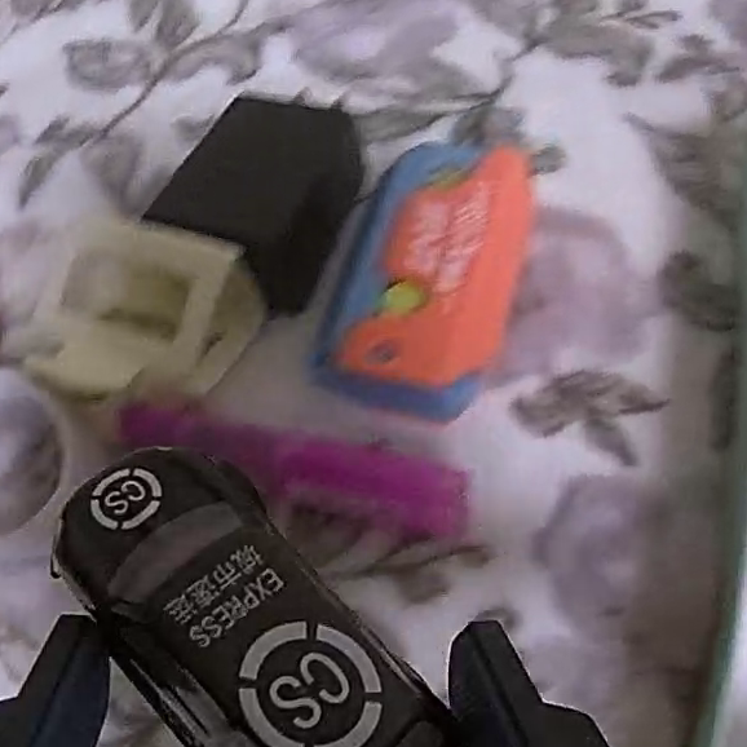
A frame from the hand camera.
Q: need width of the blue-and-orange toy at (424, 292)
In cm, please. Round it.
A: about 4 cm
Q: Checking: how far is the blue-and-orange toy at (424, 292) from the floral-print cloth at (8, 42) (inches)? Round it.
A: about 9 in
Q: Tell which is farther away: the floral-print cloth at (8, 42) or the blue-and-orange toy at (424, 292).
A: the floral-print cloth
